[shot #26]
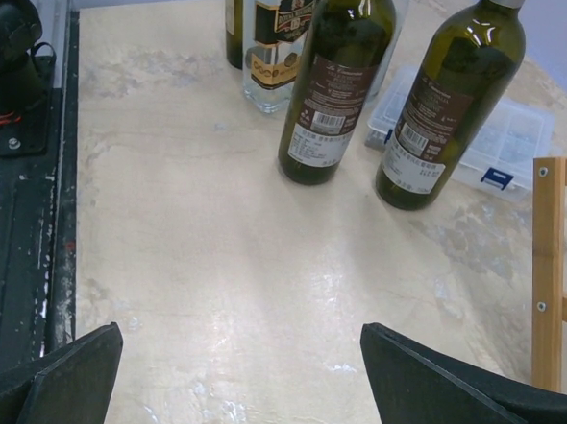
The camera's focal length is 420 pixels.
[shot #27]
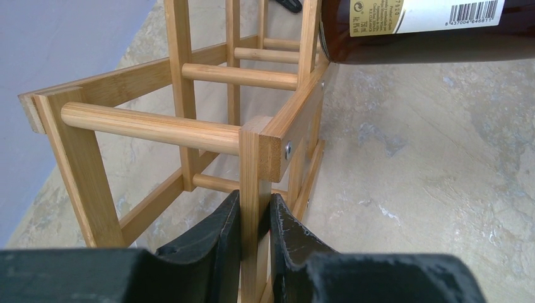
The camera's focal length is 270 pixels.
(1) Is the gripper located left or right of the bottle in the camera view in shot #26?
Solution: left
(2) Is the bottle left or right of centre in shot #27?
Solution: right
